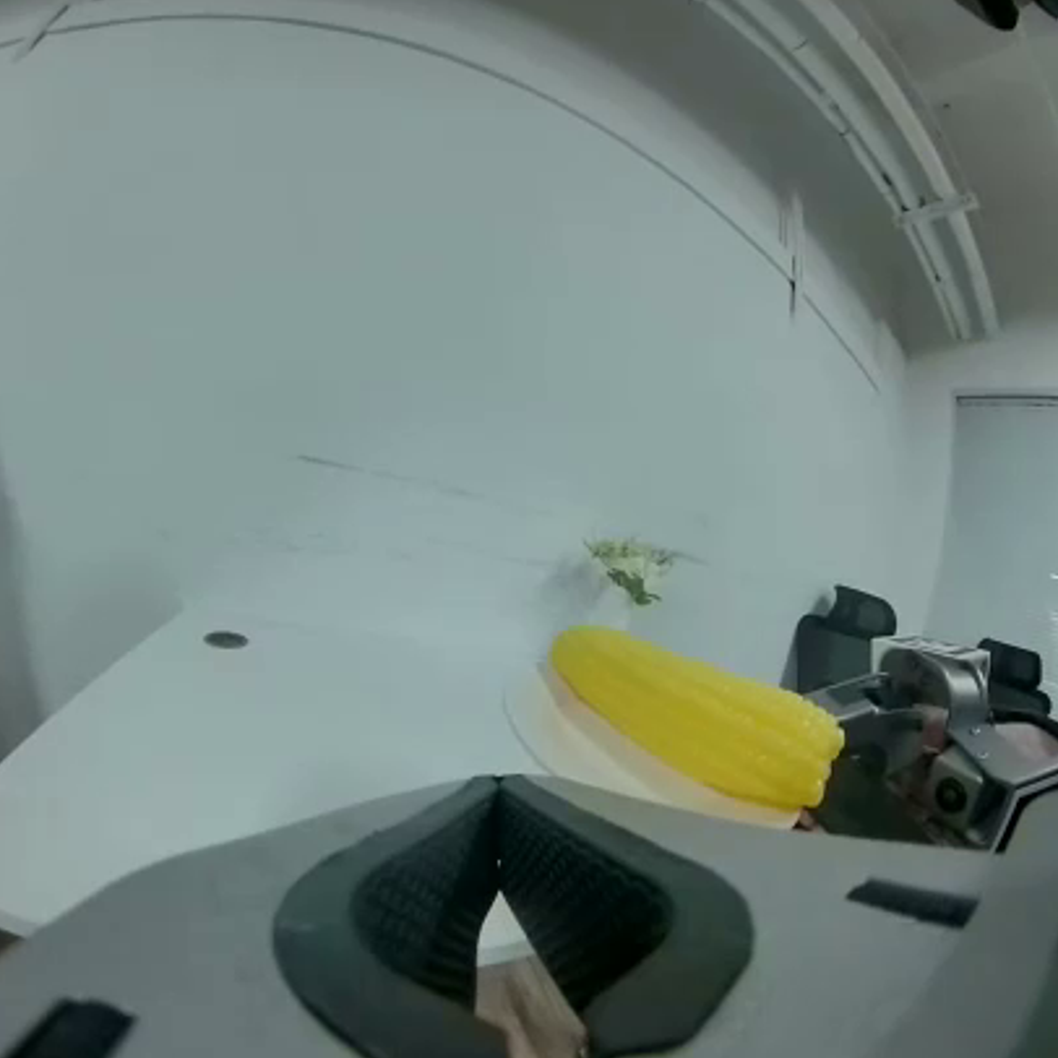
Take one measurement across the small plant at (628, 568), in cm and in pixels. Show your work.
True size ≈ 16.3 cm
Edge pixels: (588, 554), (660, 580)
Size in the image = √((660 − 588)² + (580 − 554)²) = 77 px
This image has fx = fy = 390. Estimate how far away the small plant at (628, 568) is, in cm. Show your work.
Distance from the camera = focal length × true size ÷ size in the image = 390 × 16.3 ÷ 77 = 82.6 cm
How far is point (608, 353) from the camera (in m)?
0.834
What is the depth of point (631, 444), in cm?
90.3
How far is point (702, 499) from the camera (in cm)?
102.2
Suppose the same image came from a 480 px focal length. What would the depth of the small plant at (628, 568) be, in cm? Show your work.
Distance from the camera = focal length × true size ÷ size in the image = 480 × 16.3 ÷ 77 = 101.6 cm
